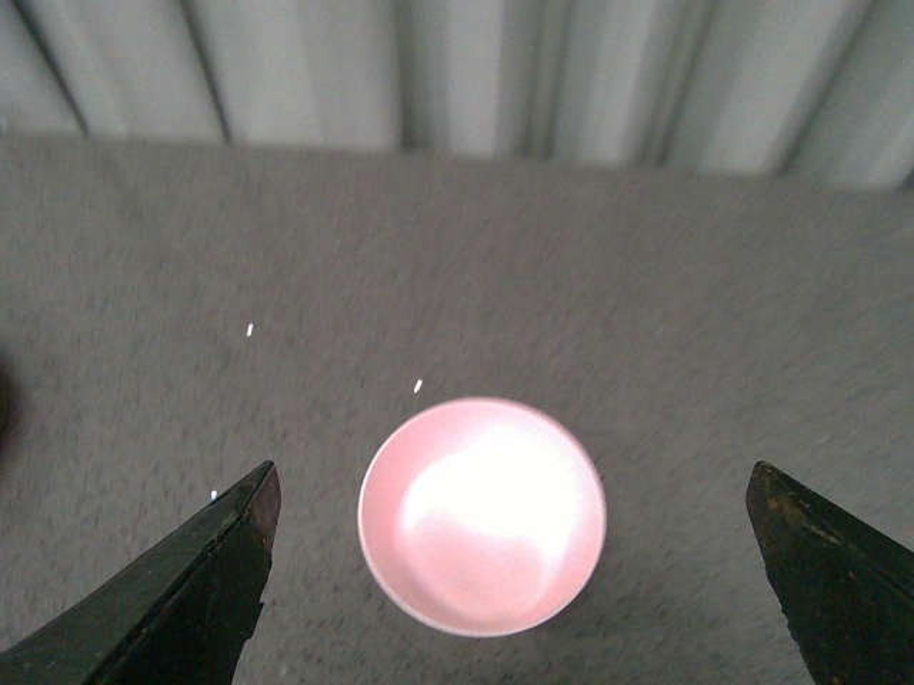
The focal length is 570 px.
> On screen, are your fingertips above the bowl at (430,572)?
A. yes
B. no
A.
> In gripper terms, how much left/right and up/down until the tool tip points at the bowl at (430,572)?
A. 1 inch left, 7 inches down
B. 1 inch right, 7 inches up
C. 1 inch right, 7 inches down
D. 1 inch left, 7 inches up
A.
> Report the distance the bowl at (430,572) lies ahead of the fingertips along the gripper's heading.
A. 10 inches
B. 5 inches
B.
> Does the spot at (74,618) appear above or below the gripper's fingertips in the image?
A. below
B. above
A.
